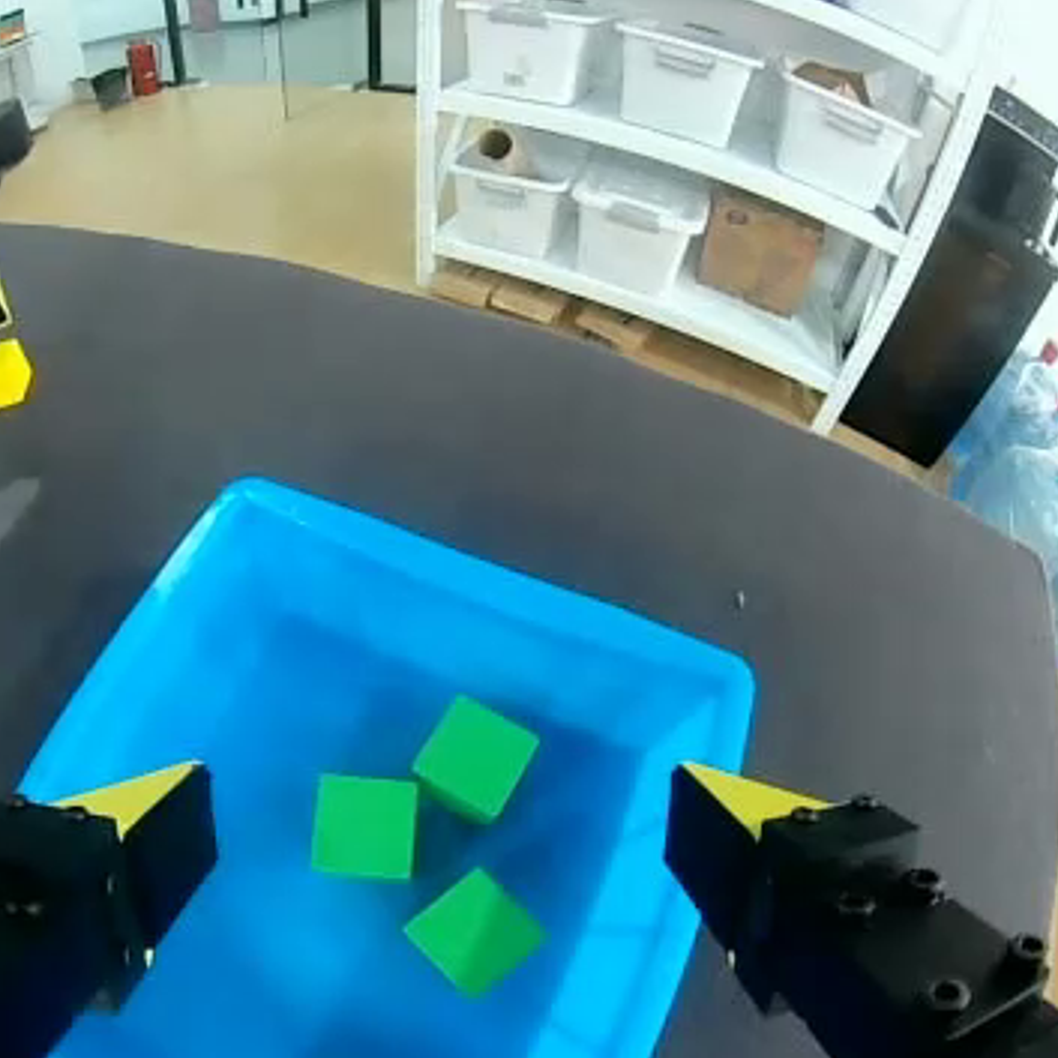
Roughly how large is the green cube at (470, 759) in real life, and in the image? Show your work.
Physical size ~ 2.9 cm
Endpoints: (432, 736), (514, 785)
Size in the image = sqrt((514 - 432)**2 + (785 - 736)**2) = 96 px
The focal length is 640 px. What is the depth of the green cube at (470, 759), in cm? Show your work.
Depth = focal length * physical size / size in the image = 640 * 2.9 / 96 = 19.3 cm
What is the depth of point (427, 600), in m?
0.19
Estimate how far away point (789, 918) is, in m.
0.06
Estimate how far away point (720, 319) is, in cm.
133.7
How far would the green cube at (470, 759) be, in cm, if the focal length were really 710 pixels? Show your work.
Depth = focal length * physical size / size in the image = 710 * 2.9 / 96 = 21.4 cm
